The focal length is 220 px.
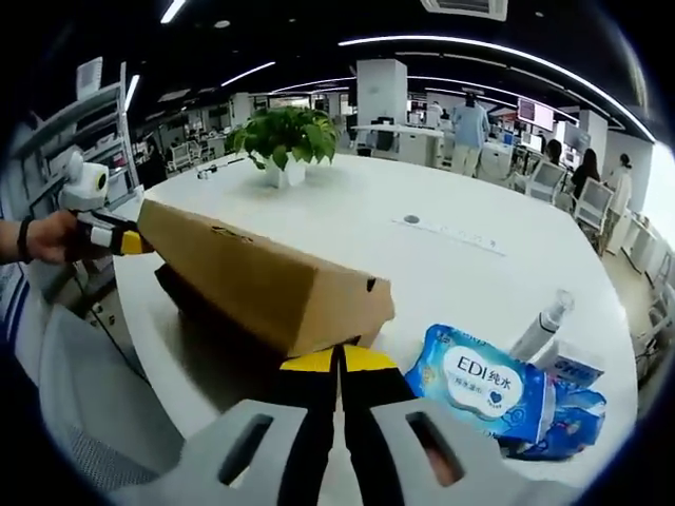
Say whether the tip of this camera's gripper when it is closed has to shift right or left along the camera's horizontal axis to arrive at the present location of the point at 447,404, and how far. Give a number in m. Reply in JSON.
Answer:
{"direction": "right", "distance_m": 0.090}

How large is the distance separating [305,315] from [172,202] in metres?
1.006

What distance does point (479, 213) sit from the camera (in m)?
0.548

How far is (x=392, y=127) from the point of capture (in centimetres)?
313.8

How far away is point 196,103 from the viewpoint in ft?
13.952

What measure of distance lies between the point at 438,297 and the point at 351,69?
6.057 metres

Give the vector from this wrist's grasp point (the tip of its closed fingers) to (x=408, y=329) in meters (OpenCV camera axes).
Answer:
(0.082, 0.051, 0.145)

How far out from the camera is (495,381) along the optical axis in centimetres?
15.9

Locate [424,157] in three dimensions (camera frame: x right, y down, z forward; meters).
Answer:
(1.160, -1.245, 2.664)

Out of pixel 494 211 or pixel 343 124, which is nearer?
pixel 494 211

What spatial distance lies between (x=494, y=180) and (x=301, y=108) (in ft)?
8.626

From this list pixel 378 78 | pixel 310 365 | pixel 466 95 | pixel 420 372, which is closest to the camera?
pixel 310 365

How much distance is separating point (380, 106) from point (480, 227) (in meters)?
5.049

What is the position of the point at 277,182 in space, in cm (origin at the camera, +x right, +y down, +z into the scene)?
(-20.8, -23.1, 72.5)

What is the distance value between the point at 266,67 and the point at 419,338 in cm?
631.2

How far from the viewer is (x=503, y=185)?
2.086 m

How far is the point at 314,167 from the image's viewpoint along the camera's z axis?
3.134ft

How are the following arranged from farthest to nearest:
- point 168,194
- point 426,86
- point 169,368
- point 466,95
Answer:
1. point 426,86
2. point 466,95
3. point 168,194
4. point 169,368

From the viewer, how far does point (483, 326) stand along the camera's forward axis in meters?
0.260

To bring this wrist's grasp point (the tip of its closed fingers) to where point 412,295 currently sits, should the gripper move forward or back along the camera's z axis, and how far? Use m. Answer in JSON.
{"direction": "forward", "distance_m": 0.194}

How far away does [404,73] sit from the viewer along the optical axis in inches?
153.21

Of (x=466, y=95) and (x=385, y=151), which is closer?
(x=466, y=95)

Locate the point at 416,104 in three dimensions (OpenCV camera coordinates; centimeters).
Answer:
(224.0, -418.8, 515.5)

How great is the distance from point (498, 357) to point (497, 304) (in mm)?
133

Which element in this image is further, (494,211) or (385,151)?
(385,151)

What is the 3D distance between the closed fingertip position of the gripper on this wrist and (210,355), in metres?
0.230

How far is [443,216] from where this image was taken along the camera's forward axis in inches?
20.87
